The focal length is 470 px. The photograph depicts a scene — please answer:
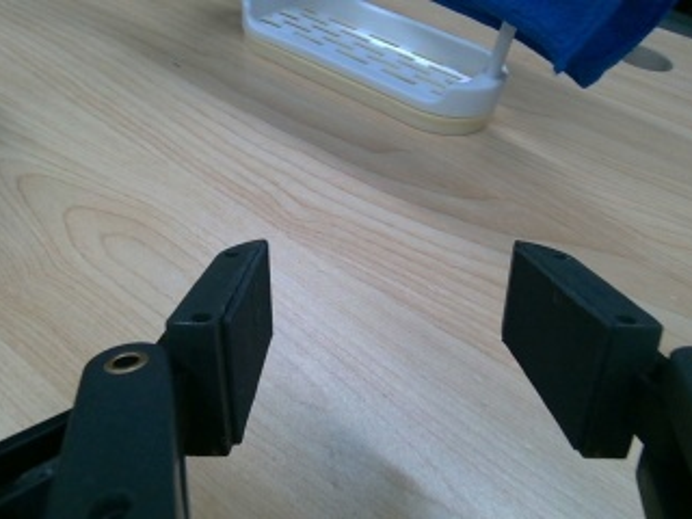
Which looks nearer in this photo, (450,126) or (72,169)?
(72,169)

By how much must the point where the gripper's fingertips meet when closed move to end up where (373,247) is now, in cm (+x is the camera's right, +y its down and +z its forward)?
(0.1, -1.1, 7.4)

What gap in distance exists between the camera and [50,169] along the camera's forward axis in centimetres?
19.4

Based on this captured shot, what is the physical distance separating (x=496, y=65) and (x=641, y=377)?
203 mm

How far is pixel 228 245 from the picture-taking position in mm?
178

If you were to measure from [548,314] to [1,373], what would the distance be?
14.7 cm

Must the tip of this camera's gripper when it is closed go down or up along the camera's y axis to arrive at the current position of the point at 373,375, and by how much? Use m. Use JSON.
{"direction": "down", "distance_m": 0.030}

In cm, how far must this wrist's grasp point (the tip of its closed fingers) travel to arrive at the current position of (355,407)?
4.8

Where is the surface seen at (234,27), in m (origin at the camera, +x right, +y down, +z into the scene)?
(-0.072, -0.151, 0.305)

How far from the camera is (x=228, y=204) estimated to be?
19.3 cm

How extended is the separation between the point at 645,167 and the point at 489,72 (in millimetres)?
101

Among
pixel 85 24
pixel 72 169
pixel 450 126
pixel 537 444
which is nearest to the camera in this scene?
pixel 537 444

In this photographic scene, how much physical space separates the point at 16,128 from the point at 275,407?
6.96 inches

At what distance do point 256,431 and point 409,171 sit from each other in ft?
0.454

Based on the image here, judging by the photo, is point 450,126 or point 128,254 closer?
point 128,254

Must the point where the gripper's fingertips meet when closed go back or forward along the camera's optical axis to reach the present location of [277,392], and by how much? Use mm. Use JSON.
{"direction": "forward", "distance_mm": 29}

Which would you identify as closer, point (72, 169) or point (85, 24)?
point (72, 169)

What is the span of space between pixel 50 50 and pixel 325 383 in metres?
0.245

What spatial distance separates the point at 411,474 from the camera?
13.0 cm

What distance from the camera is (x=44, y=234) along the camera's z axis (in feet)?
0.560

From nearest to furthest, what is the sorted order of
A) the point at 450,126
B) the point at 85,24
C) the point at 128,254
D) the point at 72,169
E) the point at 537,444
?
the point at 537,444, the point at 128,254, the point at 72,169, the point at 450,126, the point at 85,24

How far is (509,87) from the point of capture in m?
0.295

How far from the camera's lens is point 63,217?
17.8 centimetres

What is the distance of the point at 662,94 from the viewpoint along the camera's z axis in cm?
31.9

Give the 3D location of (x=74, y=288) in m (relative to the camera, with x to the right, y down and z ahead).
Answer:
(-0.091, 0.010, 0.157)

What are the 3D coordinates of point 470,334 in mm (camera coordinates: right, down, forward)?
(43, 26, 164)

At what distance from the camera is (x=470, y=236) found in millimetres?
197
